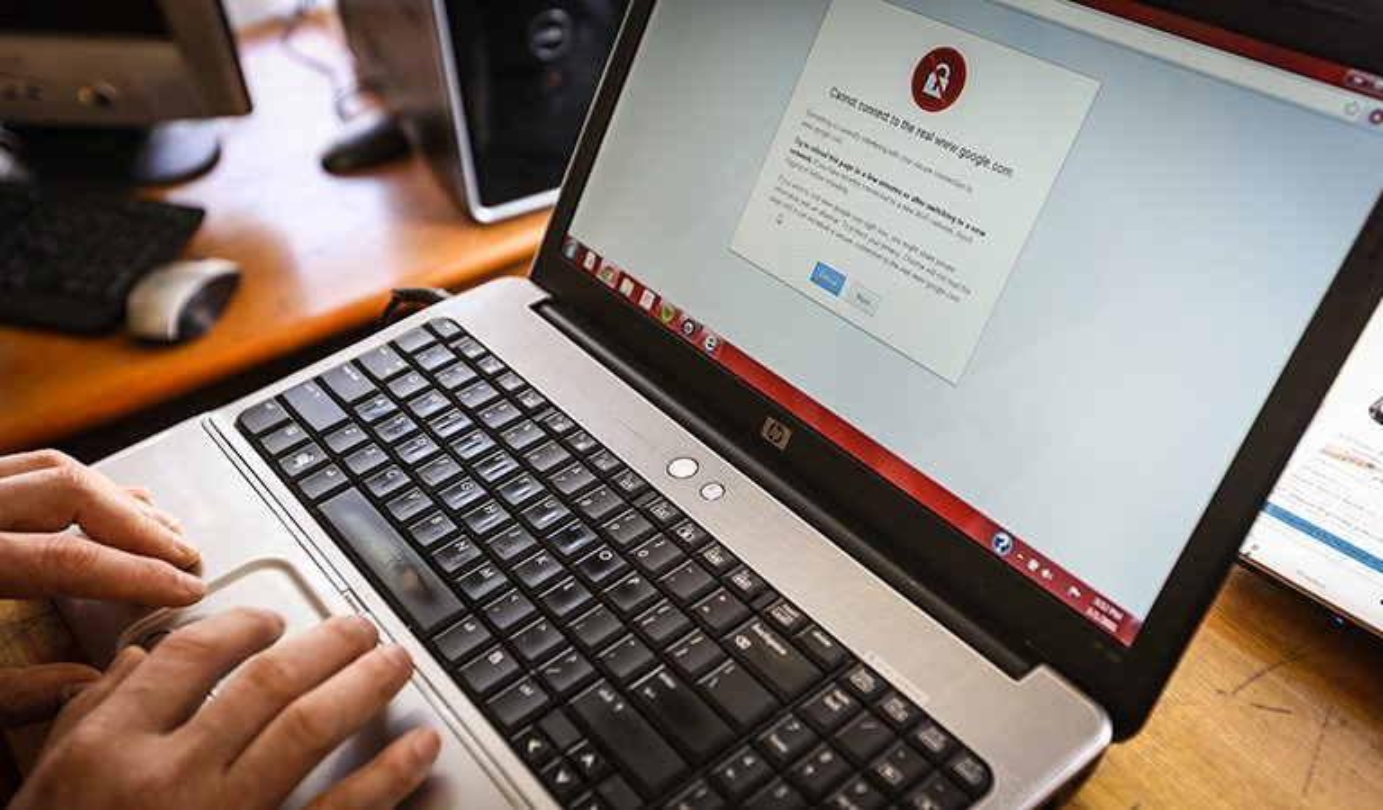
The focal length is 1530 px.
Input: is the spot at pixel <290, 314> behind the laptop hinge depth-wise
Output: yes
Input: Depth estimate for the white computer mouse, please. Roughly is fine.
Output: 96 cm
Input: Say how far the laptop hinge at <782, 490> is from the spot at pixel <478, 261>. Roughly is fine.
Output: 36 cm
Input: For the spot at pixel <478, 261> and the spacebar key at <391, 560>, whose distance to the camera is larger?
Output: the spot at pixel <478, 261>
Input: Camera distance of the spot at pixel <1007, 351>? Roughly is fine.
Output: 69 cm
